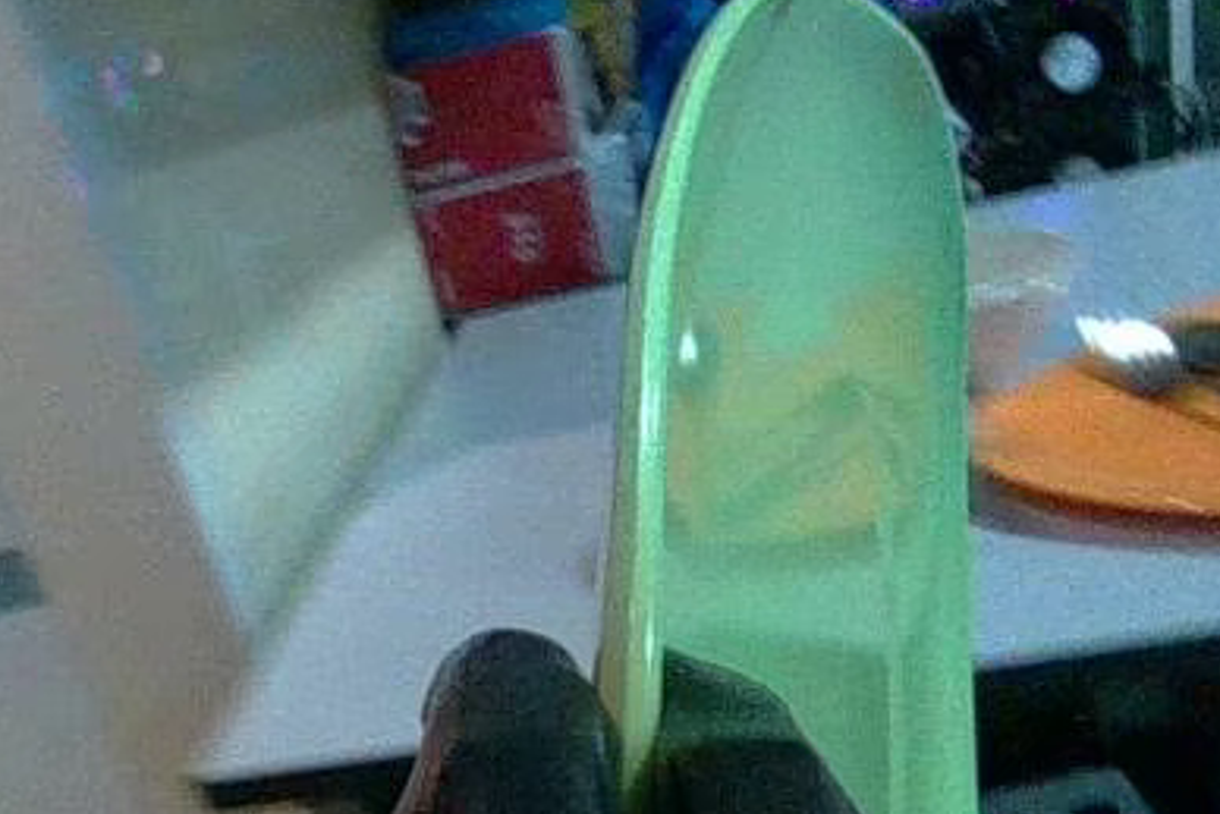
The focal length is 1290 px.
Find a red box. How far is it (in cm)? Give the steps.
Position in the image: (495, 111)
Endpoints: (398, 132), (582, 89)
Span in pixels = sqrt((582 - 398)^2 + (132 - 89)^2) = 189 px
True span: about 14.8 cm
Depth = focal length * true span / span in pixels = 1290 * 14.8 / 189 = 101.0 cm
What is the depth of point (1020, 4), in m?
1.20
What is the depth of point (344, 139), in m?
0.90
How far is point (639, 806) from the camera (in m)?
0.08
